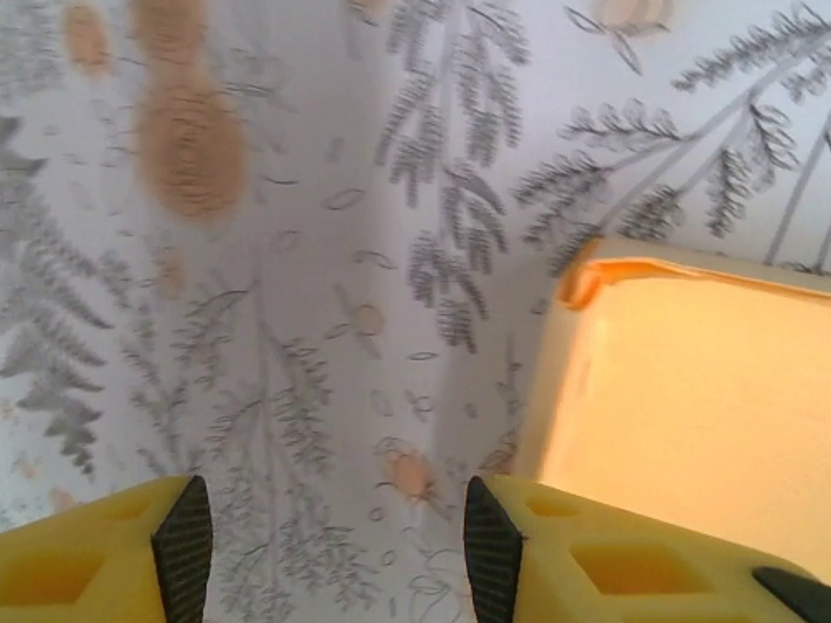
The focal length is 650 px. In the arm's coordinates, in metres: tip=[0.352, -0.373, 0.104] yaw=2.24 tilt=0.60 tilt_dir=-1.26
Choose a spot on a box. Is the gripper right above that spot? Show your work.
Box: pixel (691, 384)
Where the gripper would land: (516, 332)
Gap right in the image ≈ 0.040 m
Gap up in the image ≈ -0.005 m
Image right, in the arm's axes = (cos(yaw), sin(yaw)) = (cos(2.24), sin(2.24)) = (-0.620, 0.784)
Image up, in the arm's axes = (-sin(yaw), cos(yaw)) = (-0.784, -0.620)
Move = gap right · image right + gap up · image up = 0.040 · (-0.620, 0.784) + (-0.005) · (-0.784, -0.620) = (-0.021, 0.034) m
New position = tip + move = (0.352, -0.373) + (-0.021, 0.034) = (0.331, -0.339) m
Distance to move = √((-0.021)² + 0.034²) = 0.040 m
Lined up (within 0.02 m)? 0.040 ≥ 0.02, so no
